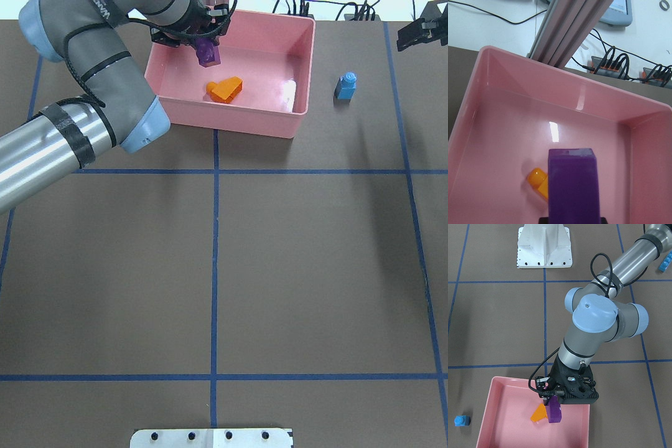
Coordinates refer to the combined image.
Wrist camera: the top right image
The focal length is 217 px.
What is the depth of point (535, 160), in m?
0.361
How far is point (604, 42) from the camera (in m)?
0.650
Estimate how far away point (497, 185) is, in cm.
32.8
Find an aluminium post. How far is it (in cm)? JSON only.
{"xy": [562, 32], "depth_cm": 29.9}
